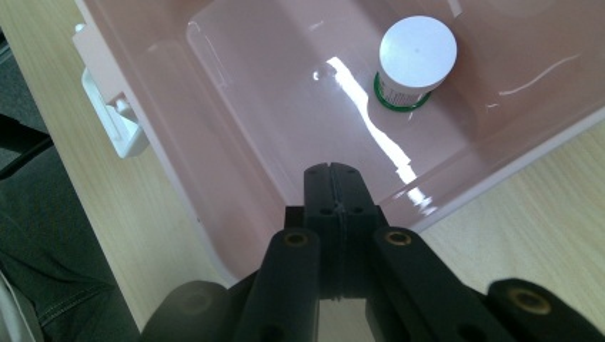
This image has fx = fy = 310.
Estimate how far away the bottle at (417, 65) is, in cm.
16.8
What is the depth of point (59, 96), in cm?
26.8
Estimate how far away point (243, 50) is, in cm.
24.0
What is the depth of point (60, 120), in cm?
26.5
